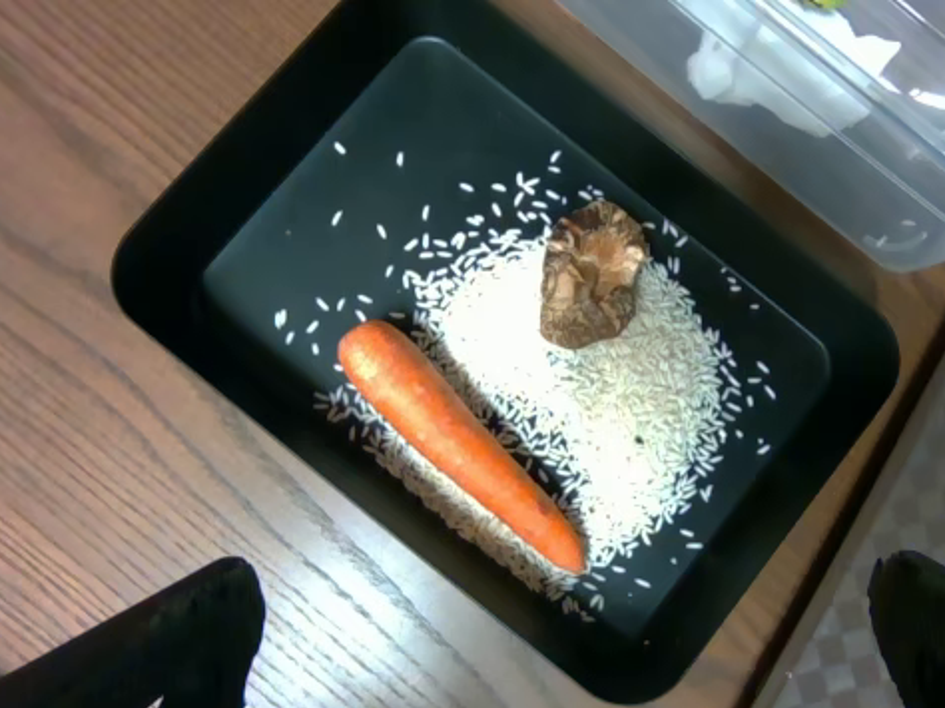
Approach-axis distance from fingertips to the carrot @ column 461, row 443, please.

Approximately 14.7 cm.

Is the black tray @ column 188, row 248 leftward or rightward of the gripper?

Pretty sure it's left.

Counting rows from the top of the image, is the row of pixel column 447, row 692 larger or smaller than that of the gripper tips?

The row number is larger for pixel column 447, row 692.

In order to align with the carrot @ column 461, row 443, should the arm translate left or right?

Left, I think.

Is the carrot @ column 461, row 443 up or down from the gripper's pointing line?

It's down.

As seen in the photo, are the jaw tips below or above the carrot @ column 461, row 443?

In the photo, the jaw tips are below the carrot @ column 461, row 443.

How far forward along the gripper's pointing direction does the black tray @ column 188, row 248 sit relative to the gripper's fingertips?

19.3 cm in the pointing direction.

